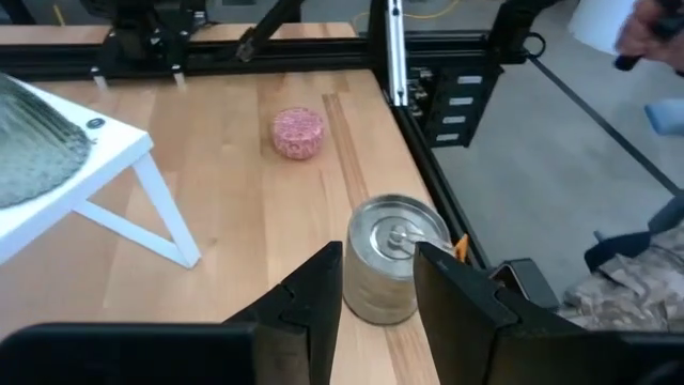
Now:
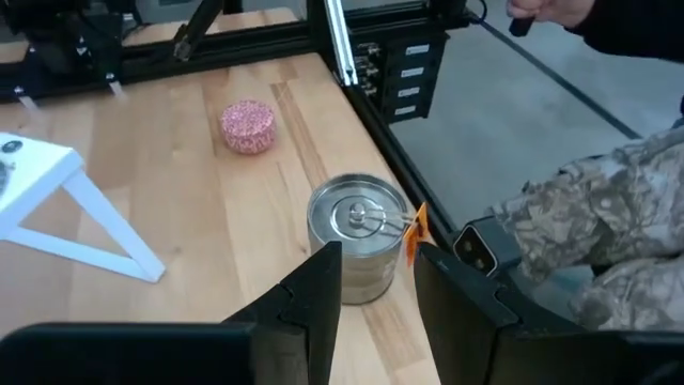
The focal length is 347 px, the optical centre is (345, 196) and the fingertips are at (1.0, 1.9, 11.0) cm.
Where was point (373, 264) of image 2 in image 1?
[404, 287]
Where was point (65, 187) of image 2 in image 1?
[134, 168]
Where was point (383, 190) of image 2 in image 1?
[424, 216]
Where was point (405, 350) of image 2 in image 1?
[423, 379]
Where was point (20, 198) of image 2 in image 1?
[96, 173]
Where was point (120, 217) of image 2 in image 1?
[172, 202]
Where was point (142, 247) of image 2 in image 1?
[185, 233]
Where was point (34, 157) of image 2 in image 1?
[114, 136]
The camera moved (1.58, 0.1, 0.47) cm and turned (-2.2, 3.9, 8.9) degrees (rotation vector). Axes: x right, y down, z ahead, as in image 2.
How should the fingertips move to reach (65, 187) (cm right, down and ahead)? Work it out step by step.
In image 1: (134, 168)
Lens distortion: small
Corrected for the turn = (134, 168) rotated by (2.2, -3.9, -8.9) degrees = (97, 190)
Disparity in x = 97 − 65 = 32 px
Pixels from centre = 97 − 345 = -248 px
Depth = (focal length × move right − pixels from centre × move ahead) / disparity = (347 × 1.58 − (-248) × 0.47) / 32 = (548.26 − (-116.56)) / 32 = 664.82 / 32 = 20.8 cm
Right of the camera ≈ -17.0 cm
Down from the camera ≈ -0.5 cm
Offset = (right, down, depth) − fingertips = (-17.0, -0.5, 20.8) − (1.0, 1.9, 11.0) = (-18.0, -2.4, 9.8) cm
Would the fingertips close on that exact spot? no
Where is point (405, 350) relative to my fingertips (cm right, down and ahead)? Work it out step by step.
In image 1: (423, 379)
Lens distortion: small
Corrected for the turn = (423, 379) rotated by (2.2, -3.9, -8.9) degrees = (423, 348)
Disparity in x = 423 − 405 = 18 px
Pixels from centre = 423 − 345 = 78 px
Depth = (focal length × move right − pixels from centre × move ahead) / disparity = (347 × 1.58 − 78 × 0.47) / 18 = (548.26 − 36.66) / 18 = 511.6 / 18 = 28.4 cm
Right of the camera = (x − centre x) × depth / focal length = (405 − 345) × 28.4 / 347 = 4.9 cm
Down from the camera = (y − centre y) × depth / focal length = (350 − 196) × 28.4 / 347 = 12.6 cm
Offset = (right, down, depth) − fingertips = (4.9, 12.6, 28.4) − (1.0, 1.9, 11.0) = (3.9, 10.7, 17.4) cm
Would the fingertips close on that exact spot? no
